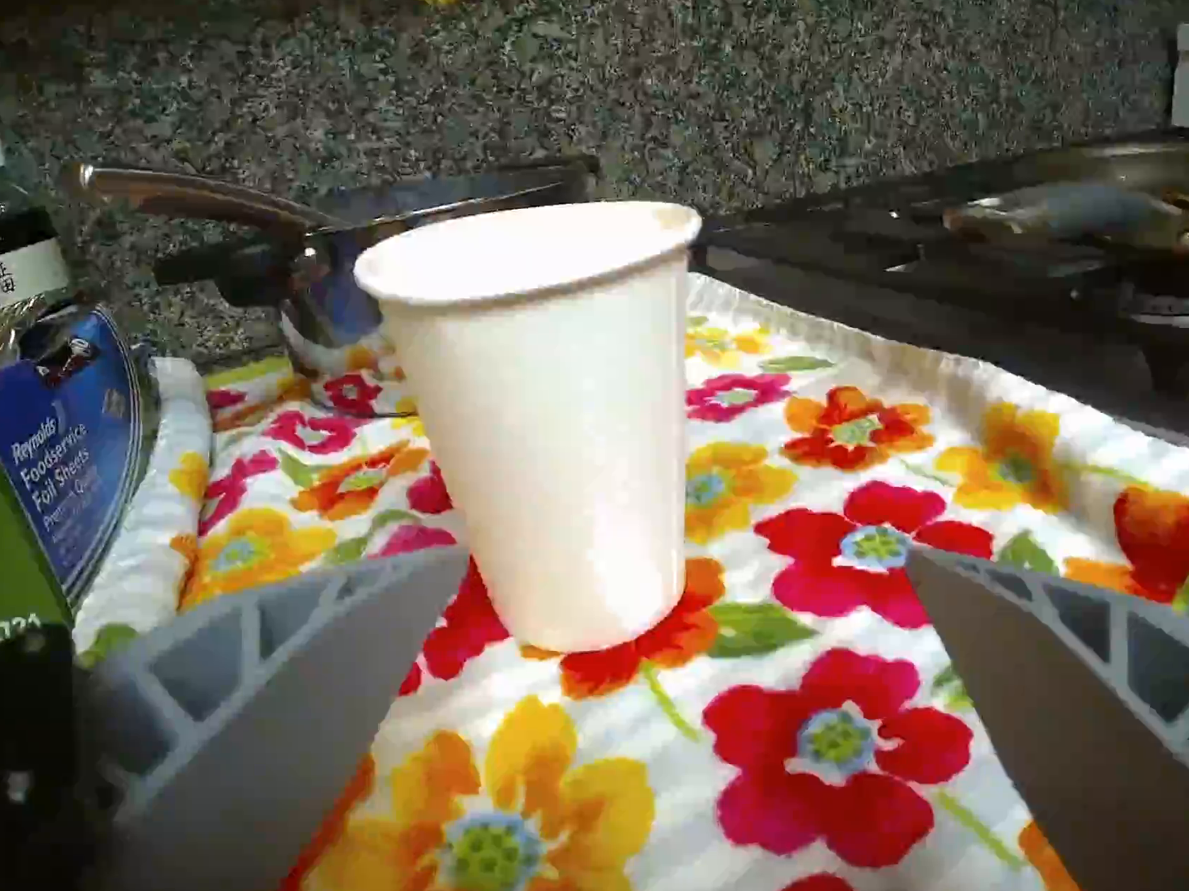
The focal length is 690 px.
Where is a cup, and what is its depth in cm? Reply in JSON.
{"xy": [553, 430], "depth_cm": 14.8}
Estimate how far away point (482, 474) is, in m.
0.156
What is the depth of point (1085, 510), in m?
0.197
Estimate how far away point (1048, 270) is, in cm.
36.9
